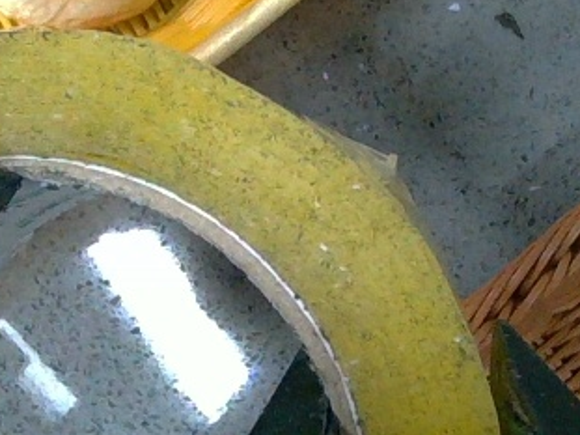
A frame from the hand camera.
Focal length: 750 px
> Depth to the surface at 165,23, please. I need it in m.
0.262
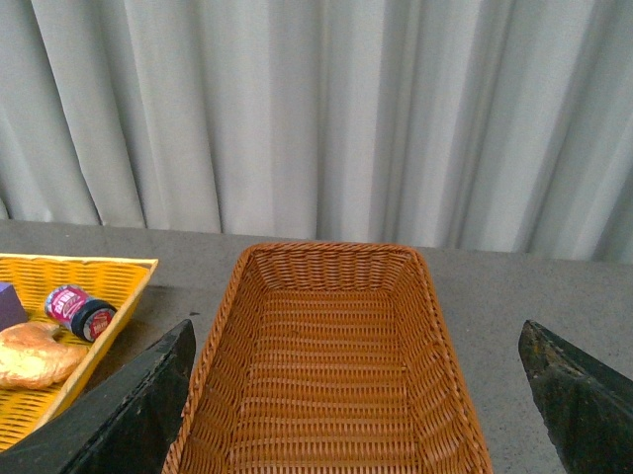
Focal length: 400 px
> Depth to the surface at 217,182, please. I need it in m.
0.673
